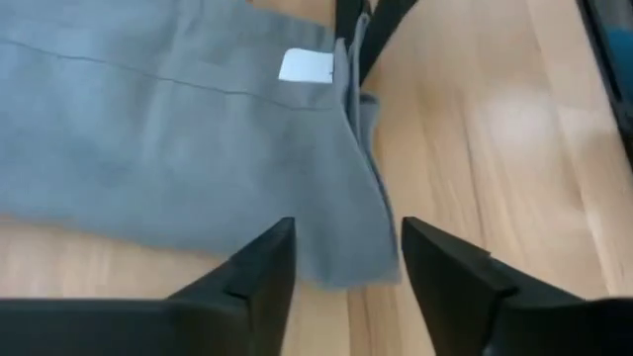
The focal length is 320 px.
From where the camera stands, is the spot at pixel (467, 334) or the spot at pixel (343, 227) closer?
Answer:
The spot at pixel (467, 334) is nearer.
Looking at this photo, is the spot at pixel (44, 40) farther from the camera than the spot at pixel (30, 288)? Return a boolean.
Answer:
True
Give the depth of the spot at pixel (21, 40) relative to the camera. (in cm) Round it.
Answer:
I'd estimate 13 cm.
